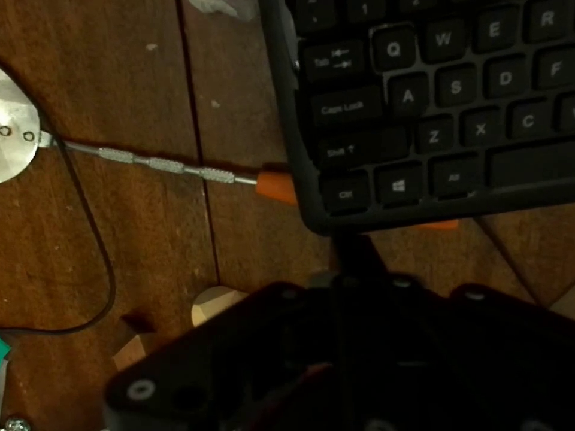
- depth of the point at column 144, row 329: 271 mm.
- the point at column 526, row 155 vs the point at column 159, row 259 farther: The point at column 159, row 259.
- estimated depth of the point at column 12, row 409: 311 mm.
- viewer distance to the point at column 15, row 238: 255 mm.
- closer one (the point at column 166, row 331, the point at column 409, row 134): The point at column 409, row 134.
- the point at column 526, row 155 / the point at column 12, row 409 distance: 364 mm.
